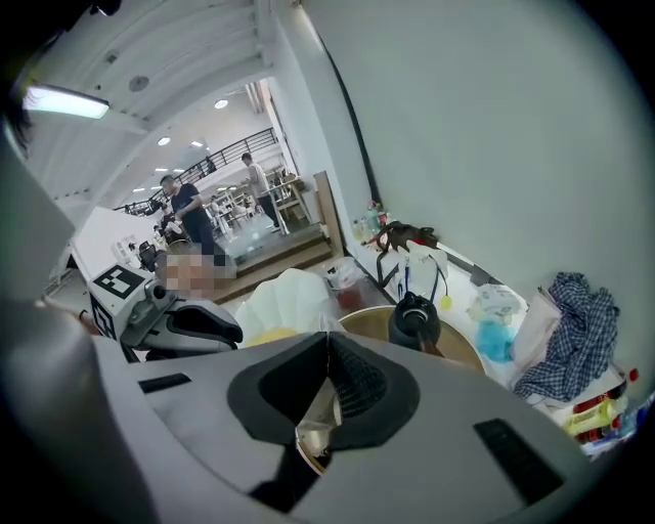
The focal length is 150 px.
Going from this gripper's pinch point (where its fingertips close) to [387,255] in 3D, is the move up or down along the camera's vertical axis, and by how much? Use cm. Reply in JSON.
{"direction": "up", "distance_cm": 6.9}

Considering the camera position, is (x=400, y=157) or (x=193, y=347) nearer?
(x=193, y=347)

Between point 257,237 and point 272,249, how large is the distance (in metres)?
0.81

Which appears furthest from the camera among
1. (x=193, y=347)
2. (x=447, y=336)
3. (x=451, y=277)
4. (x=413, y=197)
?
(x=413, y=197)

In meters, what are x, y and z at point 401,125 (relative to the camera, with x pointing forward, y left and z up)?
(0.566, -0.348, 0.631)

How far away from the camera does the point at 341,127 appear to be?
913mm

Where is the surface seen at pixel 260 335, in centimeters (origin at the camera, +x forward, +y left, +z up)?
(94.3, 46.2, -52.6)

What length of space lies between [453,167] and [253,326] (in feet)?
4.57

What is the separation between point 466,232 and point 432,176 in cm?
28.2

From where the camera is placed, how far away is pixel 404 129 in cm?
56.4

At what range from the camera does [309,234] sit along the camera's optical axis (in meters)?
2.26

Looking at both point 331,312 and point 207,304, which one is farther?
point 331,312

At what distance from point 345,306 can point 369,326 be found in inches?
23.61

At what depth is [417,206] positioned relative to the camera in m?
0.76

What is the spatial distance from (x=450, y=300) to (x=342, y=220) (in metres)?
1.14

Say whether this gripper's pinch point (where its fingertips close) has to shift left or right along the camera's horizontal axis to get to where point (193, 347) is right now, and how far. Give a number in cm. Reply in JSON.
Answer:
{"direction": "left", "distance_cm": 12.3}

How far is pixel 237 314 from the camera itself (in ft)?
3.33

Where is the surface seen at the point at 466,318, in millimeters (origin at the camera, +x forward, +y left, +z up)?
(457, -526, -233)

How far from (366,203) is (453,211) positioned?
724 mm

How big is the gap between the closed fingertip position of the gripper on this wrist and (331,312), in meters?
0.67

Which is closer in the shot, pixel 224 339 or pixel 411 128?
pixel 224 339

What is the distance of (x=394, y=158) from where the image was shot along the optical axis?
74.8 cm

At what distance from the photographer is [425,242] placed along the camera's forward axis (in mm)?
695

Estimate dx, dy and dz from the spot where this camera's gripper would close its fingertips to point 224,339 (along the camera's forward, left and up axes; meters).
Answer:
(0.032, 0.105, -0.035)

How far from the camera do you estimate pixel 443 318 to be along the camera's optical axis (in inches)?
20.18

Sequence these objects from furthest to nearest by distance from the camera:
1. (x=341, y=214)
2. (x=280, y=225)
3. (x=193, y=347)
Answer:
(x=280, y=225) > (x=341, y=214) > (x=193, y=347)

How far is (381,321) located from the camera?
61.6cm
